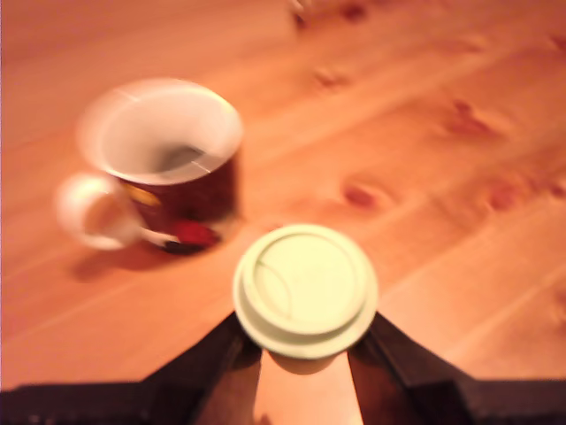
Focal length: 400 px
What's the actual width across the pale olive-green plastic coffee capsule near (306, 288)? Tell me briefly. About 3.5 cm across.
